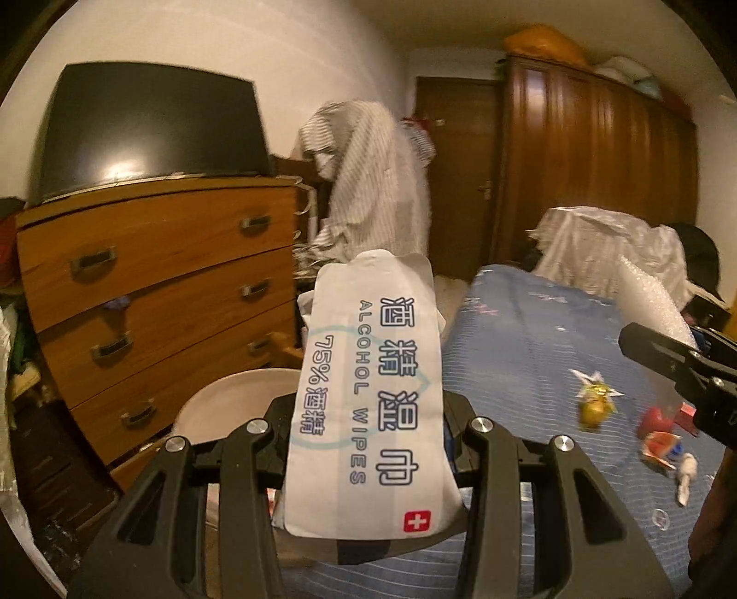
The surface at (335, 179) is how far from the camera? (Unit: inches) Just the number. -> 50.0
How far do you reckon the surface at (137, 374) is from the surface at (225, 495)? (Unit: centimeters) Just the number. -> 59.3
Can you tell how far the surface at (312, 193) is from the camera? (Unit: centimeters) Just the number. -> 122.3
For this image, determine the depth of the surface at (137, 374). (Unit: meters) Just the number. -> 0.423
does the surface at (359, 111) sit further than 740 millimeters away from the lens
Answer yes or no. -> Yes
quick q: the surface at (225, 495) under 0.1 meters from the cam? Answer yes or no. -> Yes
